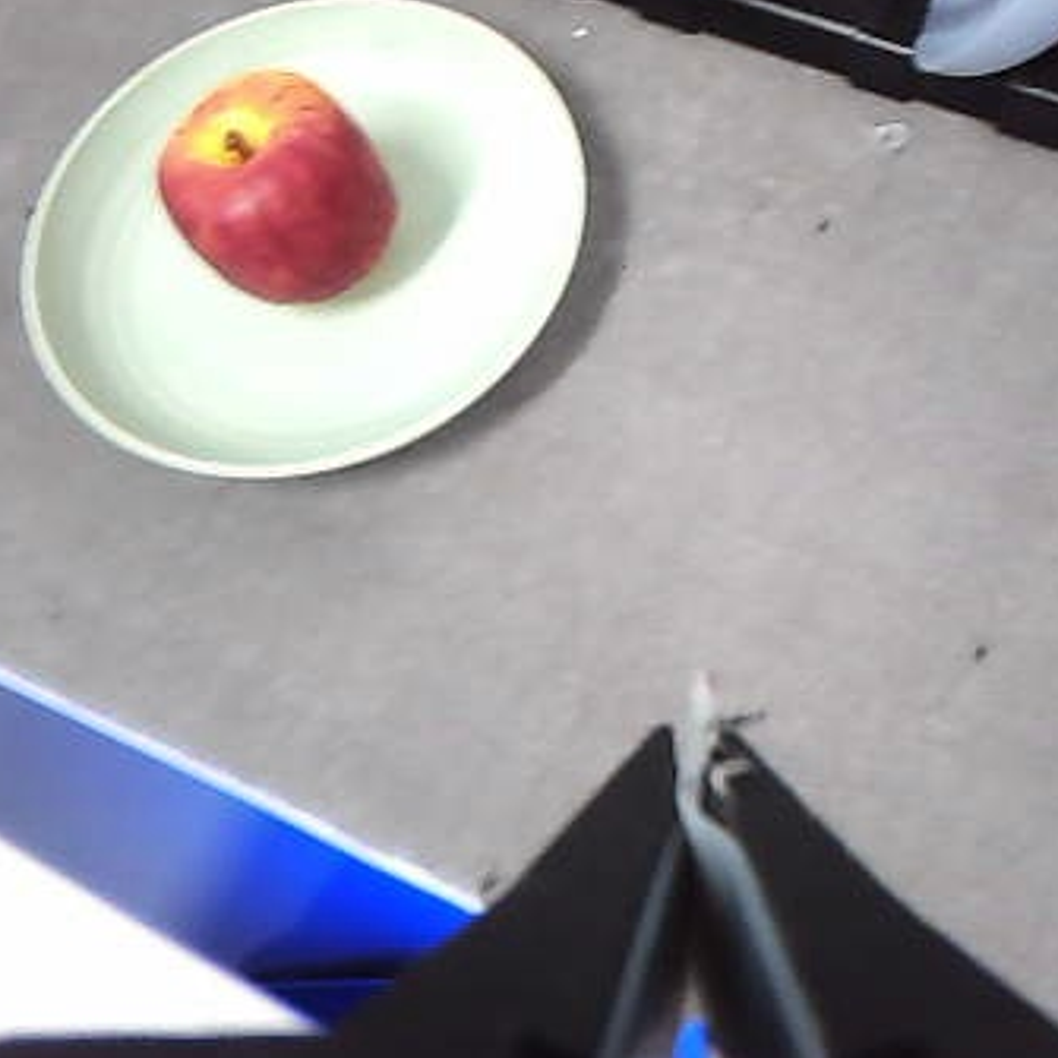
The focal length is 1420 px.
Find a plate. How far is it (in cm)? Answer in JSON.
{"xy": [191, 374], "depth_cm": 49.6}
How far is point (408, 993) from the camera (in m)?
0.083
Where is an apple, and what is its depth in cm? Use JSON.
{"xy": [276, 184], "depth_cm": 45.1}
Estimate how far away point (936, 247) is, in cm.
49.7
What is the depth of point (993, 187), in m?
0.504
